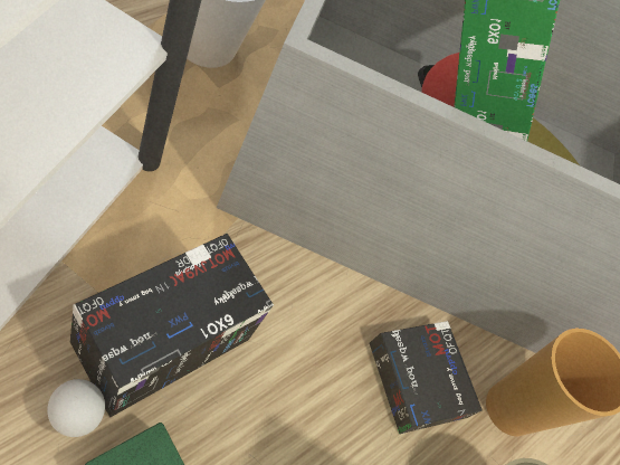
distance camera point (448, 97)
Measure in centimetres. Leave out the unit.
60.7
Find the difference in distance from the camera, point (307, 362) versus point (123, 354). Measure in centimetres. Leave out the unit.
12.7
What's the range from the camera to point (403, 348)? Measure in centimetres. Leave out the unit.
60.4
